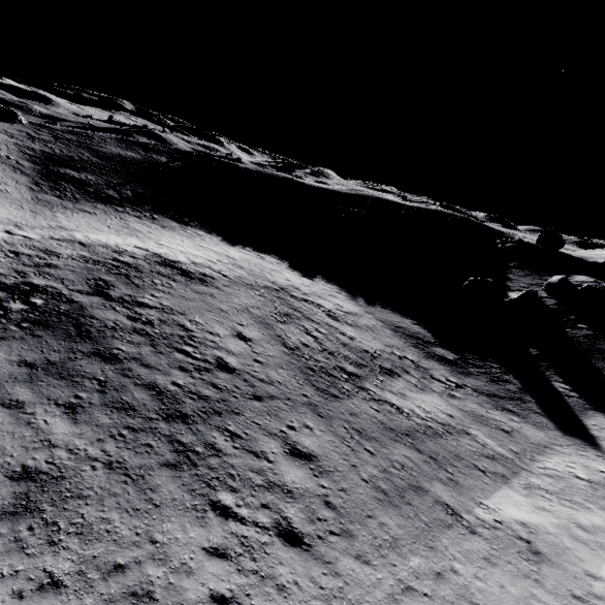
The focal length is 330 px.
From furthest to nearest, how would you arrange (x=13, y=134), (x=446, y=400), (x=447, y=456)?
(x=13, y=134) → (x=446, y=400) → (x=447, y=456)

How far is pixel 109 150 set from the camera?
163 feet

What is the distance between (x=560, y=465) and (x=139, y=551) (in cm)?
1915

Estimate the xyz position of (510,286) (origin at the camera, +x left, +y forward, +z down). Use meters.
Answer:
(-22.94, 36.67, -1.70)

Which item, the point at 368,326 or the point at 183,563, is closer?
the point at 183,563

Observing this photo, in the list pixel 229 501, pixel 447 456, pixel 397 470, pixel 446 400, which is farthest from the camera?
pixel 446 400

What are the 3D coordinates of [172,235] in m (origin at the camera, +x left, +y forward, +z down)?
(12.95, 32.96, -6.60)

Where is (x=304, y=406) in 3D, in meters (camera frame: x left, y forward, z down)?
(-0.07, 15.35, 4.86)

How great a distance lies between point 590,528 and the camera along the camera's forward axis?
13319 mm

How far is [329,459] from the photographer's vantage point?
13.0 metres

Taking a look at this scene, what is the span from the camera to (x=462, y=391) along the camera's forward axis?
21177mm

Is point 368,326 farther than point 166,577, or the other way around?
point 368,326

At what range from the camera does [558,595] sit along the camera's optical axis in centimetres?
1060

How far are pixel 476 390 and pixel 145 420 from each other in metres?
19.8

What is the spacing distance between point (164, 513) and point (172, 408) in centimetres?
415

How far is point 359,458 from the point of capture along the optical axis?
44.5ft

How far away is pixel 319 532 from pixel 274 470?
247 centimetres

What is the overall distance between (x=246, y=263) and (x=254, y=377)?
55.2 feet

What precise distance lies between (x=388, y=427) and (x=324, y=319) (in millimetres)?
10196

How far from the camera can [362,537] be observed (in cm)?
1063

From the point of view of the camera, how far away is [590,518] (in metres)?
13.8

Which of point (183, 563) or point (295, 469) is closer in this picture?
point (183, 563)

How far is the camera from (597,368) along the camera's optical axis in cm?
2440
